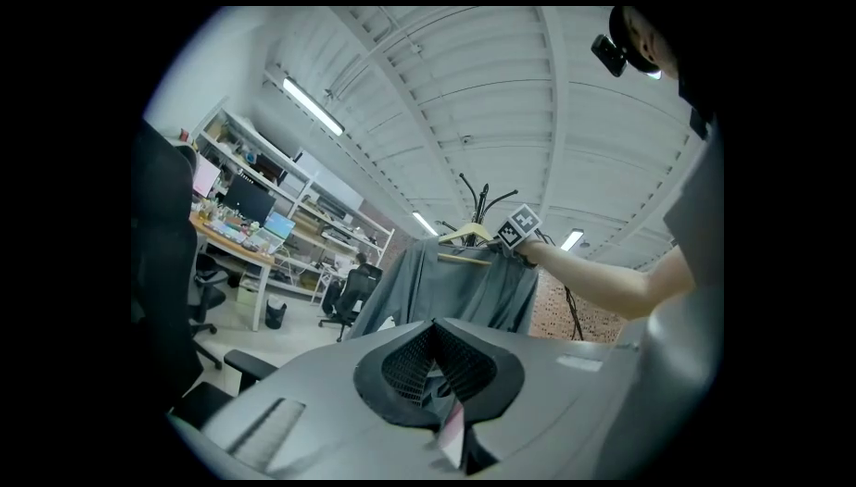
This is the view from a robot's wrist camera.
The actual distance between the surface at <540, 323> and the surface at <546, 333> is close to 0.3 m.
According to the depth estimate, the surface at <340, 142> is 1.9 m from the camera.
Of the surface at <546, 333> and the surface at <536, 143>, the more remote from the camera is the surface at <546, 333>.
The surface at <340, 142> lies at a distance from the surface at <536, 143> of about 3.0 m.
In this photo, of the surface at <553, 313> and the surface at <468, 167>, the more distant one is the surface at <553, 313>.
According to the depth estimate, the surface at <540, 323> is 2.5 m from the camera.
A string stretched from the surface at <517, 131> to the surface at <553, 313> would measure 3.6 m.
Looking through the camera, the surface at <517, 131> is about 1.1 m away.
